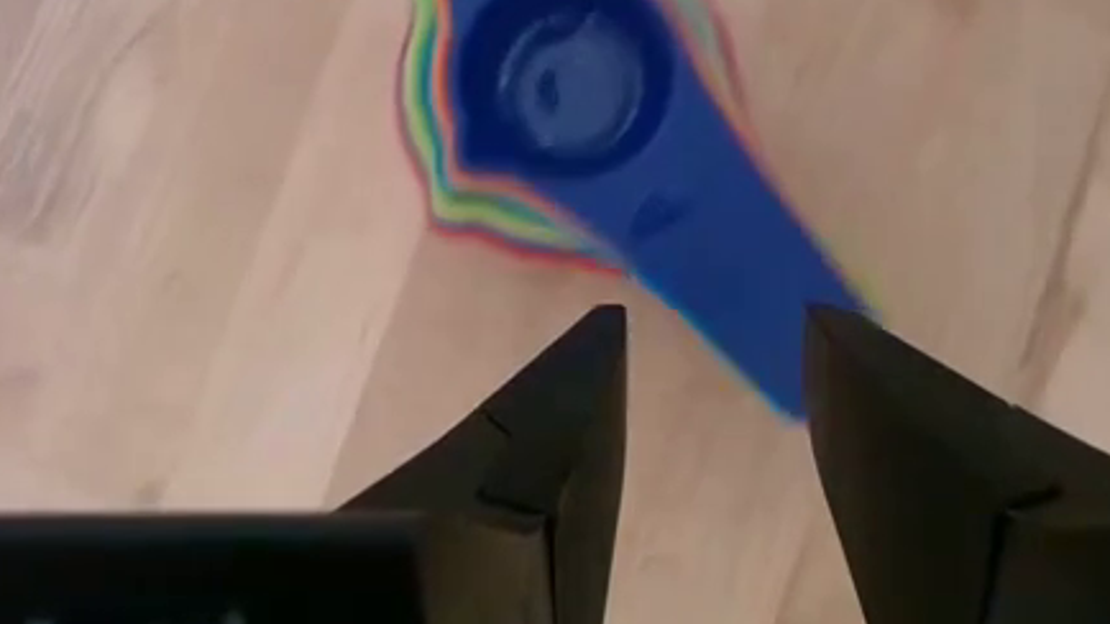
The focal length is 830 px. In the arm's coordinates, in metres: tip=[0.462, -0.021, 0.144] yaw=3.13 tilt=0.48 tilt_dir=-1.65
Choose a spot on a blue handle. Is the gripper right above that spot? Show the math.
Blue handle: pixel (753, 272)
Where the gripper would land: (665, 328)
Error right in the image ≈ 0.017 m
Error up in the image ≈ 0.013 m
Image right, in the arm's axes = (cos(yaw), sin(yaw)) = (cos(3.13), sin(3.13)) = (-1.000, 0.012)
Image up, in the arm's axes = (-sin(yaw), cos(yaw)) = (-0.012, -1.000)
Move = error right · image right + error up · image up = 0.017 · (-1.000, 0.012) + 0.013 · (-0.012, -1.000) = (-0.017, -0.013) m
Target = tip + move = (0.462, -0.021) + (-0.017, -0.013) = (0.445, -0.034) m
Length of the move = √((-0.017)² + (-0.013)²) = 0.021 m
Lined up (within 0.02 m)? 0.021 ≥ 0.02, so no
